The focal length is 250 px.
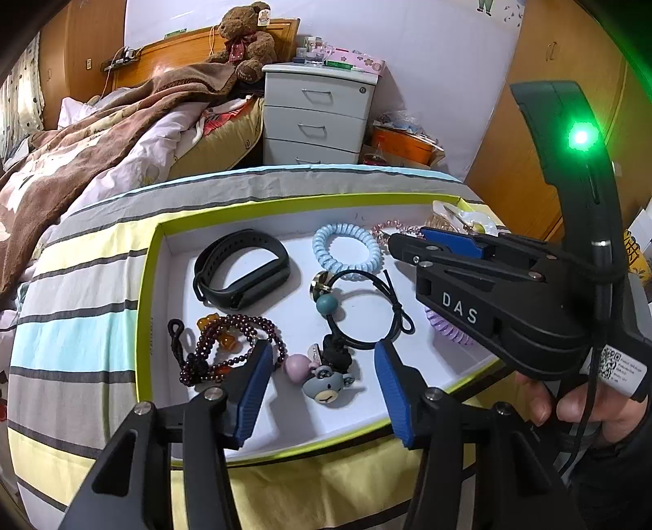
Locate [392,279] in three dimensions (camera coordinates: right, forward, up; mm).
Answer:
(52, 181, 1)

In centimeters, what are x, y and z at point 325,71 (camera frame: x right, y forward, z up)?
(1.0, 62.4, 70.0)

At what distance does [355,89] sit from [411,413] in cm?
90.5

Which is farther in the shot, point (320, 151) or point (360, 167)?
point (320, 151)

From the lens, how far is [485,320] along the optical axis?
7.7 cm

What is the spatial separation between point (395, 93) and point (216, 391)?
53.86 inches

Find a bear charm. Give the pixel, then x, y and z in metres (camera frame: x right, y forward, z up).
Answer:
(326, 385), at (0.002, 0.111, -0.050)

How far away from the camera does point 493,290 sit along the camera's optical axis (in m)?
0.083

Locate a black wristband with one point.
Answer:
(241, 269)

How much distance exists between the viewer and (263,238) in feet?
0.577

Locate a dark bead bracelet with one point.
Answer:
[228, 347]

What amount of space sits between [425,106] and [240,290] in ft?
4.425

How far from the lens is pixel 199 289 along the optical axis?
13.9 centimetres

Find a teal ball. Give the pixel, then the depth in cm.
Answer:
(327, 303), 14.7 cm

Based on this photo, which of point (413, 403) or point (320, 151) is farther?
point (320, 151)

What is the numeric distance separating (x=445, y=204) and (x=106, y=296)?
0.983 ft

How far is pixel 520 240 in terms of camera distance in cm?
13.3

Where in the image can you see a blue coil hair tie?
[346, 253]

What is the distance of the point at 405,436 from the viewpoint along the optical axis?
6.6 cm

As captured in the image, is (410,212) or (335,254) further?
(410,212)

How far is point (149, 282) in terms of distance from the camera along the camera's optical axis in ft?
0.406

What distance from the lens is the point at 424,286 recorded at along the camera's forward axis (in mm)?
110
